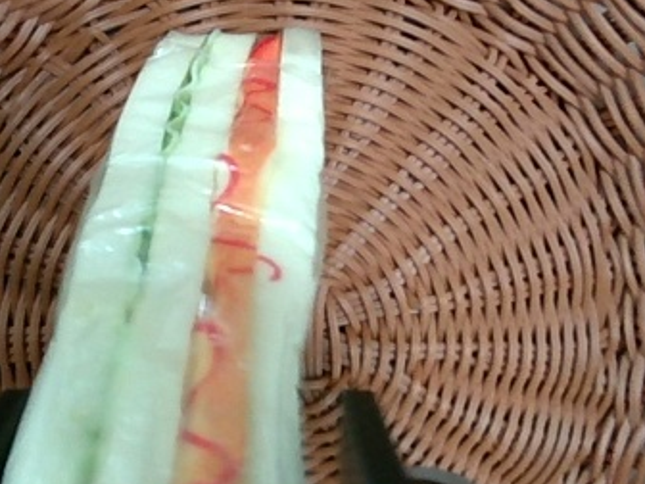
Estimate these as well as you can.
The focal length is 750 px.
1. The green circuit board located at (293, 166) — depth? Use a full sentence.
I don't see a green circuit board.
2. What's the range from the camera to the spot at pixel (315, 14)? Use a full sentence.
The depth at the spot at pixel (315, 14) is 8.6 in.
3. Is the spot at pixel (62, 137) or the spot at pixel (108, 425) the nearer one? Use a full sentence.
Looking at the spot at pixel (62, 137) and the spot at pixel (108, 425), the camera sits closer to the spot at pixel (108, 425).
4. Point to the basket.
(551, 95)
